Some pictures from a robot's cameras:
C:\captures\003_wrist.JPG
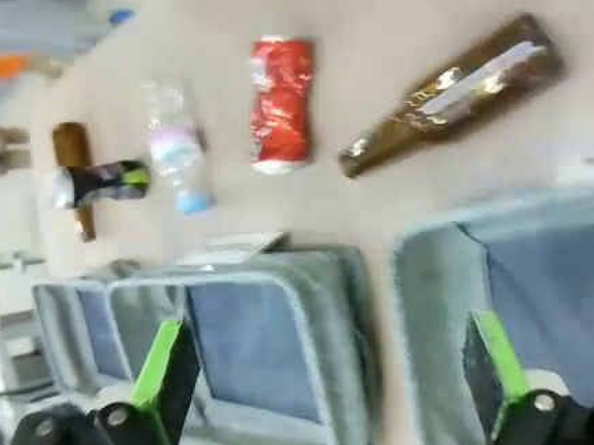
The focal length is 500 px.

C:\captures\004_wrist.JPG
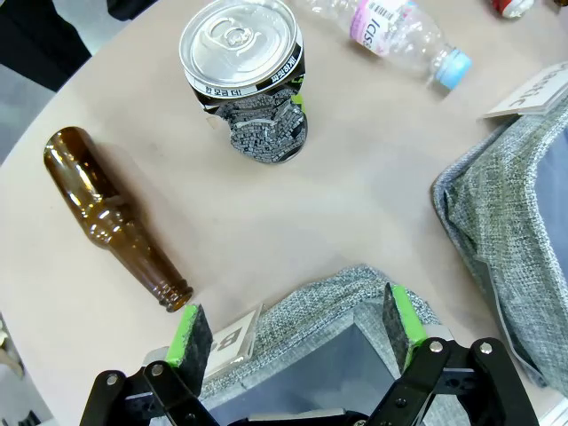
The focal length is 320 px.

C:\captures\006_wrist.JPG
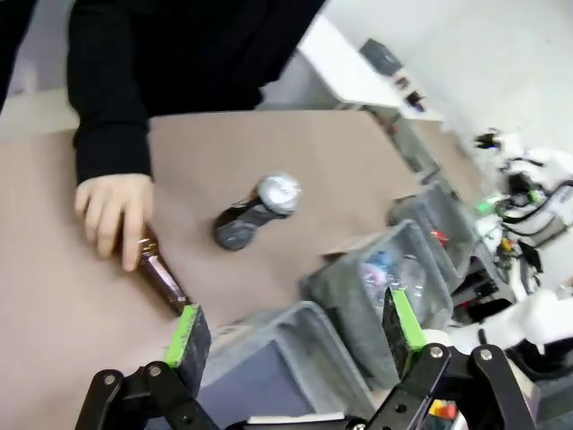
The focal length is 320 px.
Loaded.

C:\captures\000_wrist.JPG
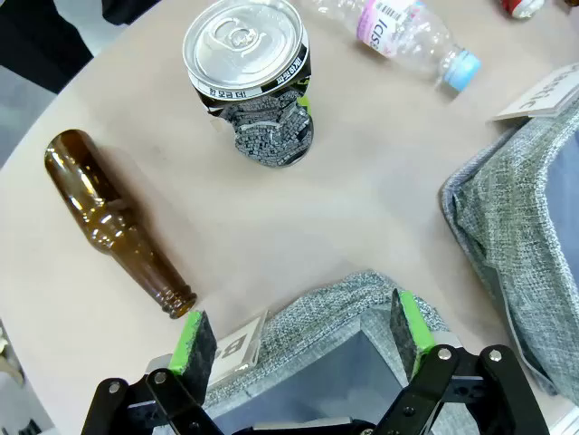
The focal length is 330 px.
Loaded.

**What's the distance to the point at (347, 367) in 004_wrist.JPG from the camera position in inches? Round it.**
Looks like 9 inches.

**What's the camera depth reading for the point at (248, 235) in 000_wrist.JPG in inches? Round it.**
About 10 inches from the camera.

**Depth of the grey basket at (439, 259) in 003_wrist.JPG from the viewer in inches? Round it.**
I'd estimate 15 inches.

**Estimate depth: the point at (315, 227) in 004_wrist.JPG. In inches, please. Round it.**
About 10 inches.

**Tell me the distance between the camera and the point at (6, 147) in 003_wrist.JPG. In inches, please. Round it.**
83 inches.

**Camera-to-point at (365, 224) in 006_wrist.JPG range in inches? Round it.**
Looks like 27 inches.

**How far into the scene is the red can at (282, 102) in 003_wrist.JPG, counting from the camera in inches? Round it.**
Approximately 18 inches.

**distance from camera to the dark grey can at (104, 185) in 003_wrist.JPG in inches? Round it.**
Somewhere near 24 inches.

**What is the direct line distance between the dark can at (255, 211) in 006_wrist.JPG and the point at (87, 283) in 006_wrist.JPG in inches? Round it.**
Somewhere around 8 inches.

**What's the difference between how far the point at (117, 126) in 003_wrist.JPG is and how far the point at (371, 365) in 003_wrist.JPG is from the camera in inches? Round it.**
by 10 inches

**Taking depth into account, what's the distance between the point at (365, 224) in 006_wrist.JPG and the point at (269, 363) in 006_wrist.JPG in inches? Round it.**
Close to 16 inches.

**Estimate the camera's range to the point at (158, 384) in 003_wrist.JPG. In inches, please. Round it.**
4 inches from the camera.

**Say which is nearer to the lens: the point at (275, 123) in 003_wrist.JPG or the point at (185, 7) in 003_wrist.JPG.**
Pretty sure it's the point at (275, 123) in 003_wrist.JPG.

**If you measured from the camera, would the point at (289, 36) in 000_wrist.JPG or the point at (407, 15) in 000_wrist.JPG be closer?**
Looks like the point at (289, 36) in 000_wrist.JPG.

